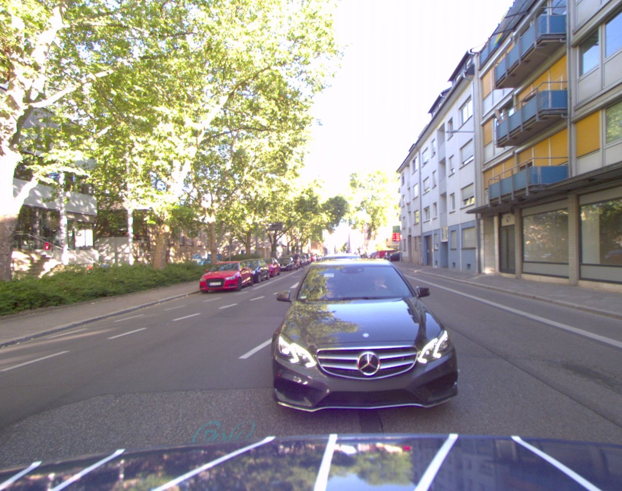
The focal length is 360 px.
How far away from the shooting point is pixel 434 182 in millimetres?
31377

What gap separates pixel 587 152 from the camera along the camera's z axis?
38.7 feet

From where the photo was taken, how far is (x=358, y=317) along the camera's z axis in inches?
162

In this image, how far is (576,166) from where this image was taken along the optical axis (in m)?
12.3

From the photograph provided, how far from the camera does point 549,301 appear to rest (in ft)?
34.3

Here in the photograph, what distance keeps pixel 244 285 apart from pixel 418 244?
25669 mm

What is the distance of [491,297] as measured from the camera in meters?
12.6

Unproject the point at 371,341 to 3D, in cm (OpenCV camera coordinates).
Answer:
(57, 89, 322)

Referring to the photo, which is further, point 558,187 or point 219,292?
point 219,292

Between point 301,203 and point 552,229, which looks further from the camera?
point 301,203

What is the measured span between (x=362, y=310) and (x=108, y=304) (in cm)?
1233

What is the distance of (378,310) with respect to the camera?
430cm

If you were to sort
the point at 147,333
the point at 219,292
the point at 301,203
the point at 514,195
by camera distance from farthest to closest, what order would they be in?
the point at 301,203, the point at 219,292, the point at 514,195, the point at 147,333

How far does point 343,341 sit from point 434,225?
3029cm

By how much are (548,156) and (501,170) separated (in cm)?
427

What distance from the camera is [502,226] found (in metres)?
18.3

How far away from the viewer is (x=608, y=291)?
10.8m

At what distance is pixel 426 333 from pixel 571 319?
7.14m

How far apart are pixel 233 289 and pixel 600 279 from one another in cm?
1406

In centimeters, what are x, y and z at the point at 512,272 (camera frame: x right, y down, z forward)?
(1020, 136, 1721)

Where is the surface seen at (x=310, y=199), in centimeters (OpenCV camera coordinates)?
(12, -516, 4102)

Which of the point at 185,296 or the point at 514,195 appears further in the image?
the point at 185,296

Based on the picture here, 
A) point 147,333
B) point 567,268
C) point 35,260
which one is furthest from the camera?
point 35,260
